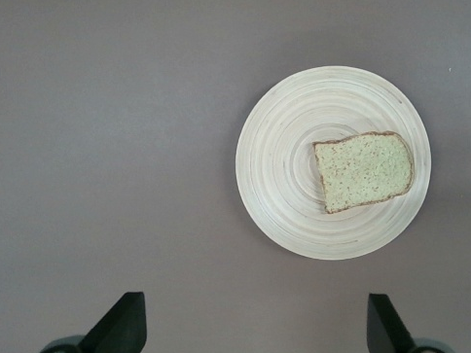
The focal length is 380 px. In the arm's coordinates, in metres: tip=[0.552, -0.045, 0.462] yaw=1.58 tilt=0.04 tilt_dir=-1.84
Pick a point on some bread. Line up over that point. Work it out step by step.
Bread: pixel (365, 168)
Going straight down, the gripper lands at: (285, 190)
Error right in the image: about 0.124 m
Error up in the image: about 0.035 m
Image right, in the arm's axes = (cos(yaw), sin(yaw)) = (cos(1.58), sin(1.58)) = (-0.009, 1.000)
Image up, in the arm's axes = (-sin(yaw), cos(yaw)) = (-1.000, -0.009)
Move = error right * image right + error up * image up = 0.124 * (-0.009, 1.000) + 0.035 * (-1.000, -0.009) = (-0.036, 0.124) m
Goal = tip + move = (0.552, -0.045) + (-0.036, 0.124) = (0.516, 0.079) m
Length of the move = sqrt((-0.036)^2 + 0.124^2) = 0.129 m
Lined up before the move (within 0.02 m)? 0.129 >= 0.02, so no
